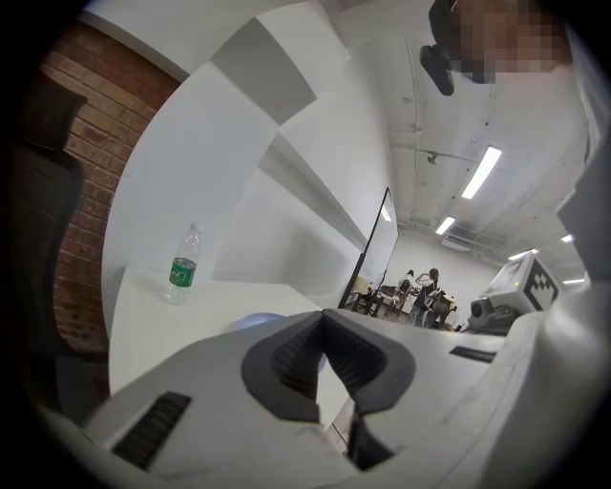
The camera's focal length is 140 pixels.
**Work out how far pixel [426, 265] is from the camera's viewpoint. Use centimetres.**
401.0 centimetres

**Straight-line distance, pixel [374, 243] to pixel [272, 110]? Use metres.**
1.202 metres

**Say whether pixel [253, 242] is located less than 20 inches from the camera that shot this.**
No

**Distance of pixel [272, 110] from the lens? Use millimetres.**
468 millimetres

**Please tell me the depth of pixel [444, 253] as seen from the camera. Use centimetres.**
389.0 centimetres

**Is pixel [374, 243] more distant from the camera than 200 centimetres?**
No

